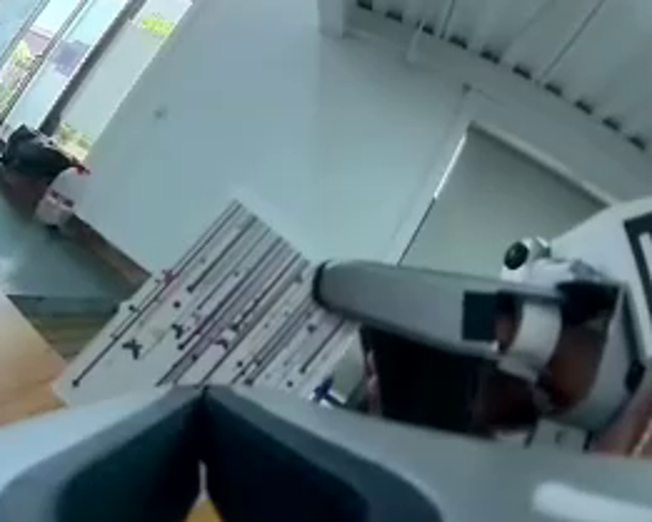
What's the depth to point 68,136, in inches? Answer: 107.7 inches
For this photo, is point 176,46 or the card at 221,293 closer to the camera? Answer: The card at 221,293
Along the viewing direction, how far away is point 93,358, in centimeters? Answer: 14.9 centimeters
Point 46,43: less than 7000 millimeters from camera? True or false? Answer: True
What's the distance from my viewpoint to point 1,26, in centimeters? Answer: 264.2 centimeters
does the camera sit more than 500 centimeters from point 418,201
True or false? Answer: False
